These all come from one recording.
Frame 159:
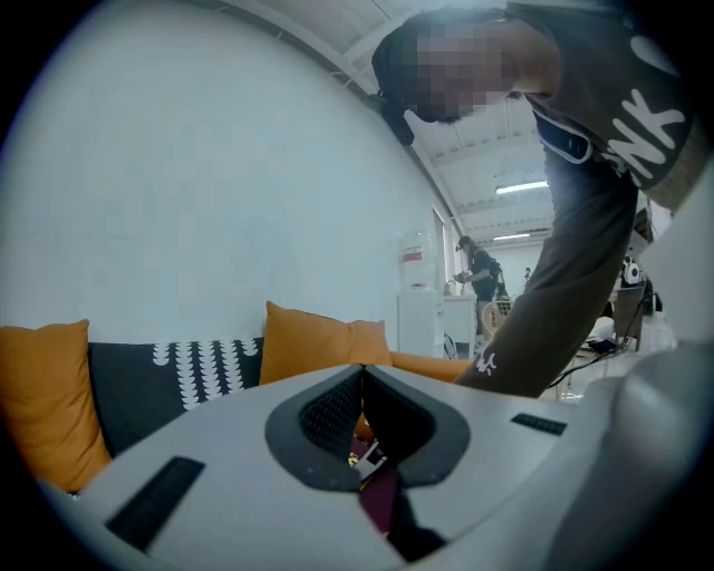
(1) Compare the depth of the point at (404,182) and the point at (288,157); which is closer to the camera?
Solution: The point at (288,157).
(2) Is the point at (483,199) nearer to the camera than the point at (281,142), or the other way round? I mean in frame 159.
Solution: The point at (281,142).
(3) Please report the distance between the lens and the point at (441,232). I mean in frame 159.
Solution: 3.41 m.
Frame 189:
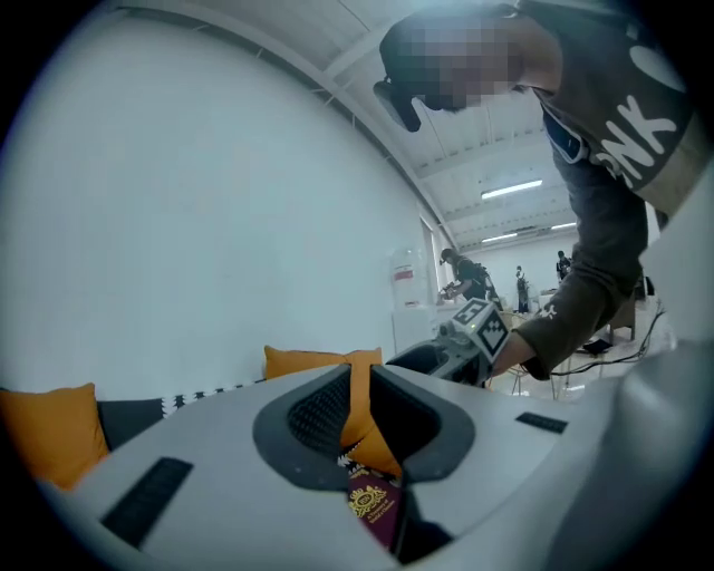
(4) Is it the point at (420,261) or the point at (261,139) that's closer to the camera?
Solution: The point at (261,139).
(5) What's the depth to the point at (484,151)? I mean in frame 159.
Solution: 1.59 m.
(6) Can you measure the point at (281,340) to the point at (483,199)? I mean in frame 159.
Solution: 4.28 m.
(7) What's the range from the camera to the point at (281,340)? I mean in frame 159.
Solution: 0.50 m.
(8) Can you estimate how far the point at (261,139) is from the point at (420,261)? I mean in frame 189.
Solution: 1.31 m.
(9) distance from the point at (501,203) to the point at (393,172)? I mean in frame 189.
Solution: 2.66 m.
